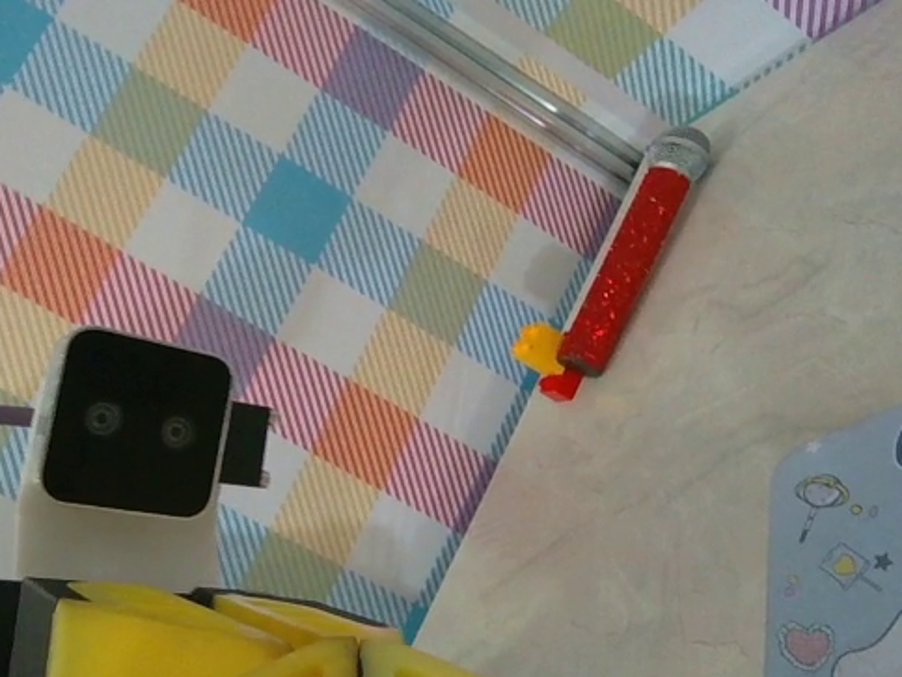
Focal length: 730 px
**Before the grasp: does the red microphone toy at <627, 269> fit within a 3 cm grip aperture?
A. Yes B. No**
B. No

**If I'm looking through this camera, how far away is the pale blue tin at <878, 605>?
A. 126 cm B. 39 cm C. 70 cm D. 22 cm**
D. 22 cm

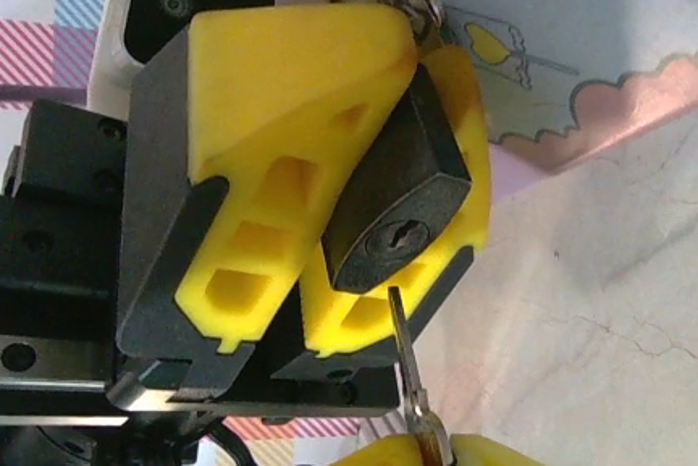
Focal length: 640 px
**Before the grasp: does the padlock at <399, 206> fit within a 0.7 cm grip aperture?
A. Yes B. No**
B. No

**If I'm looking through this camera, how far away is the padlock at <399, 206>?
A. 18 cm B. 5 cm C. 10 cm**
C. 10 cm

